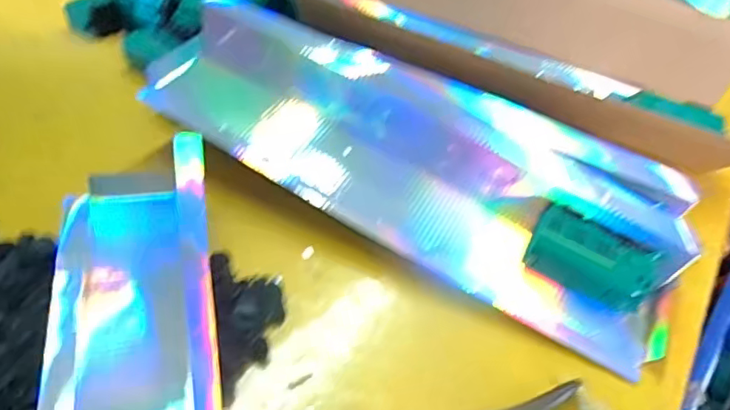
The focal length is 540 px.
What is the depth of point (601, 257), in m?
0.403
